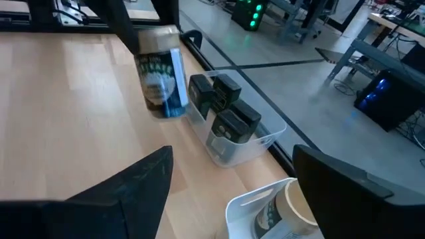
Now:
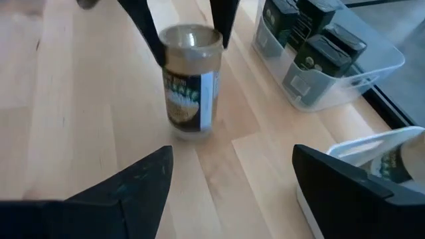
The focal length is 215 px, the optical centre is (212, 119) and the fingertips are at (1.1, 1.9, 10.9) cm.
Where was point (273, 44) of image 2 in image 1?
[196, 113]
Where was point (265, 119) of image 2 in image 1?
[192, 176]
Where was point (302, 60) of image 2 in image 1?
[217, 127]
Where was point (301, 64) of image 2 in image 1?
[217, 130]
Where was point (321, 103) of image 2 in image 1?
[235, 160]
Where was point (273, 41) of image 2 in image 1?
[196, 111]
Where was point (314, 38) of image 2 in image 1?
[224, 112]
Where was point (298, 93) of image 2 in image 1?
[217, 153]
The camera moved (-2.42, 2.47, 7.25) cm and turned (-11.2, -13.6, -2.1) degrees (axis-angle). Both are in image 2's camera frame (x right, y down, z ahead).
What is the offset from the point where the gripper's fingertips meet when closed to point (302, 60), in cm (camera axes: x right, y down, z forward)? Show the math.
In image 1: (217, 127)
Lens distortion: small
With the camera's turn undone = (217, 127) rotated by (11.2, 13.6, 2.1) degrees = (270, 85)
Disparity in x = 270 - 302 = -32 px
Pixels from centre = 270 - 212 = 58 px
Depth = (focal length * move right - pixels from centre * move ahead) / disparity = (215 * (-2.42) - 58 * 7.25) / (-32) = (-520.3 - 420.5) / (-32) = -940.8 / (-32) = 29.4 cm
Right of the camera ~ 12.4 cm
Down from the camera ~ -8.2 cm
From the fingertips = (right, down, depth) - fingertips = (12.4, -8.2, 29.4) - (1.1, 1.9, 10.9) = (11.3, -10.1, 18.5) cm
Between the fingers? no
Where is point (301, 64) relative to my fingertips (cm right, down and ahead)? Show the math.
In image 1: (217, 130)
Lens distortion: small
With the camera's turn undone = (217, 130) rotated by (11.2, 13.6, 2.1) degrees = (270, 88)
Disparity in x = 270 - 301 = -31 px
Pixels from centre = 270 - 212 = 58 px
Depth = (focal length * move right - pixels from centre * move ahead) / disparity = (215 * (-2.42) - 58 * 7.25) / (-31) = (-520.3 - 420.5) / (-31) = -940.8 / (-31) = 30.3 cm
Right of the camera ~ 12.7 cm
Down from the camera ~ -7.7 cm
From the fingertips = (right, down, depth) - fingertips = (12.7, -7.7, 30.3) - (1.1, 1.9, 10.9) = (11.6, -9.6, 19.4) cm
Between the fingers? no
